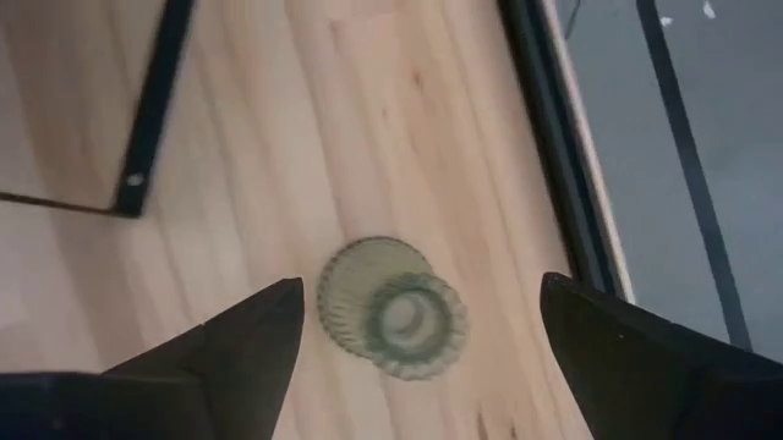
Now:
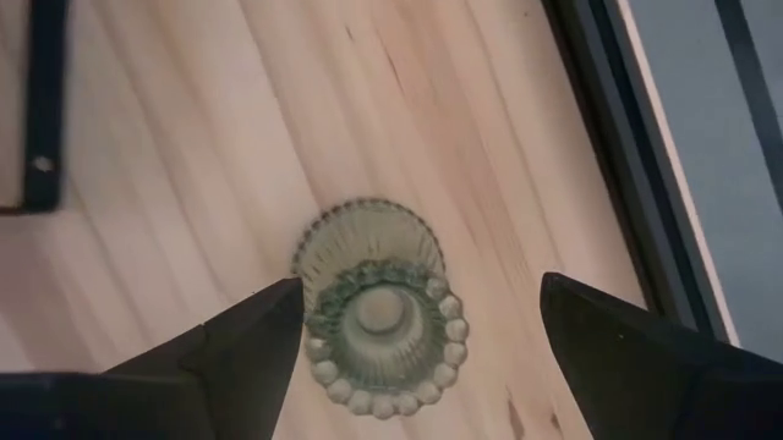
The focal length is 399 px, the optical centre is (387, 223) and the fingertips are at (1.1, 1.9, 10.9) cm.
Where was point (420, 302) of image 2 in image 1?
[433, 308]
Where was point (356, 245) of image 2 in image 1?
[373, 271]
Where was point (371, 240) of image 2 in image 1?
[385, 268]
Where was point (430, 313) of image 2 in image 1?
[441, 315]
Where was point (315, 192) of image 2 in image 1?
[343, 227]
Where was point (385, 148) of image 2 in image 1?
[401, 200]
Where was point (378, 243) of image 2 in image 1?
[390, 272]
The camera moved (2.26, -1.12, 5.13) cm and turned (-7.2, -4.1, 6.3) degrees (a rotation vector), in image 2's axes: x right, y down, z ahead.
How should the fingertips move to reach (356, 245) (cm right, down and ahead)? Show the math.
Same point in image 1: (373, 271)
Lens distortion: small
Without the rotation = (373, 271) rotated by (7.2, 4.1, -6.3) degrees = (404, 220)
Disparity in x = 404 - 356 = 48 px
Pixels from centre = 404 - 387 = 17 px
Depth = (focal length * move right - pixels from centre * move ahead) / disparity = (399 * 2.26 - 17 * 5.13) / 48 = (901.74 - 87.21) / 48 = 814.53 / 48 = 17.0 cm
Right of the camera = (x - centre x) * depth / focal length = (356 - 387) * 17.0 / 399 = -1.3 cm
Down from the camera = (y - centre y) * depth / focal length = (245 - 223) * 17.0 / 399 = 0.9 cm
From the fingertips = (right, down, depth) - fingertips = (-1.3, 0.9, 17.0) - (1.1, 1.9, 10.9) = (-2.4, -1.0, 6.1) cm
Between the fingers? no
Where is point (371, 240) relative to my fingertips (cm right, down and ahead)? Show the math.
Same point in image 1: (385, 268)
Lens distortion: small
Without the rotation = (385, 268) rotated by (7.2, 4.1, -6.3) degrees = (416, 216)
Disparity in x = 416 - 371 = 45 px
Pixels from centre = 416 - 387 = 29 px
Depth = (focal length * move right - pixels from centre * move ahead) / disparity = (399 * 2.26 - 29 * 5.13) / 45 = (901.74 - 148.77) / 45 = 752.97 / 45 = 16.7 cm
Right of the camera = (x - centre x) * depth / focal length = (371 - 387) * 16.7 / 399 = -0.7 cm
Down from the camera = (y - centre y) * depth / focal length = (240 - 223) * 16.7 / 399 = 0.7 cm
From the fingertips = (right, down, depth) - fingertips = (-0.7, 0.7, 16.7) - (1.1, 1.9, 10.9) = (-1.8, -1.2, 5.8) cm
Between the fingers? no
